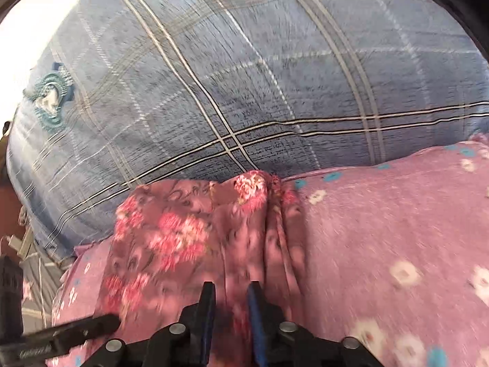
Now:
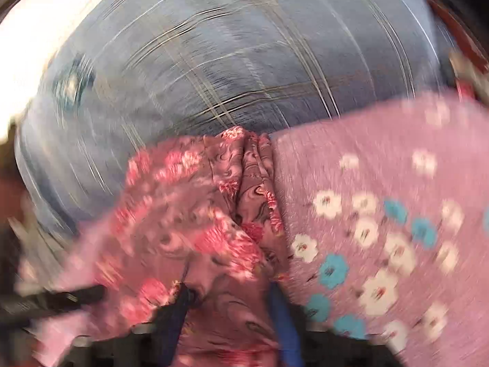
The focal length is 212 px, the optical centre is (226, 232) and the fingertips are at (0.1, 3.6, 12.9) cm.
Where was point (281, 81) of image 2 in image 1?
[319, 112]
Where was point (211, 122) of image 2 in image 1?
[220, 157]
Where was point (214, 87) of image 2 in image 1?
[225, 111]
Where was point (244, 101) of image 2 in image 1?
[265, 133]
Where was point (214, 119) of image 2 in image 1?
[224, 154]
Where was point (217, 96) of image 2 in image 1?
[228, 124]
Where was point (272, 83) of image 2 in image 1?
[306, 113]
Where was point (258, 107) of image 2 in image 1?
[284, 143]
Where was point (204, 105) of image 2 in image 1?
[211, 134]
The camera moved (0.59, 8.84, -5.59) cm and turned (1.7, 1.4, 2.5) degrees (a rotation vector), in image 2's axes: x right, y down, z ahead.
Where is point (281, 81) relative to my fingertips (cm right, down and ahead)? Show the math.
Same point in image 1: (319, 112)
Lens distortion: too large to triangulate
Depth by eye ~ 22.6 cm
Right of the camera ~ 7.5 cm
Down from the camera ~ -20.4 cm
Offset = (right, down, depth) - fingertips = (7.5, -20.4, 22.6) - (0.1, 3.6, 12.9) = (7.4, -24.0, 9.7) cm
Between the fingers? no
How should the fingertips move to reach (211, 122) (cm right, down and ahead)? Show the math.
Same point in image 1: (220, 157)
Lens distortion: too large to triangulate
Depth by eye ~ 28.6 cm
Right of the camera ~ -2.1 cm
Down from the camera ~ -16.5 cm
Offset = (right, down, depth) - fingertips = (-2.1, -16.5, 28.6) - (0.1, 3.6, 12.9) = (-2.2, -20.1, 15.7) cm
Between the fingers? no
